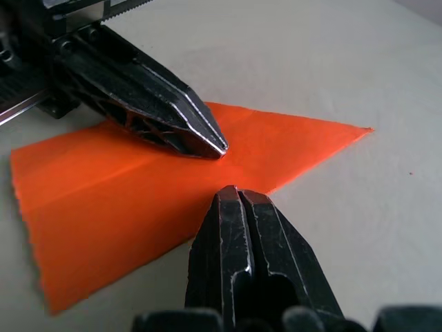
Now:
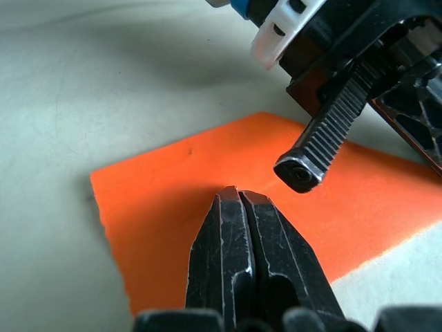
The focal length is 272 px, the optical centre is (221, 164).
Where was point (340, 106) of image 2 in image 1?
moved
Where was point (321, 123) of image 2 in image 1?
moved
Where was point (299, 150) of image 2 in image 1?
moved
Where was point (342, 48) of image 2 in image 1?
moved
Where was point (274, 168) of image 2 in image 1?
moved
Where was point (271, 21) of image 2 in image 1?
moved
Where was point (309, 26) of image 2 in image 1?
moved
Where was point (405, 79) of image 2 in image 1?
moved
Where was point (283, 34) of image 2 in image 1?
moved
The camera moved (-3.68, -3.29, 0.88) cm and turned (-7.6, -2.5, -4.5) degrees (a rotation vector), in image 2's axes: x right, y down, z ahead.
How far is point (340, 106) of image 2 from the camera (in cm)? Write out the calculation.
In image 1: it moved, so can't triangulate
Estimated depth ≈ 8.6 cm
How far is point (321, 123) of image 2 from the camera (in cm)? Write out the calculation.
In image 1: it moved, so can't triangulate
Estimated depth ≈ 8.0 cm
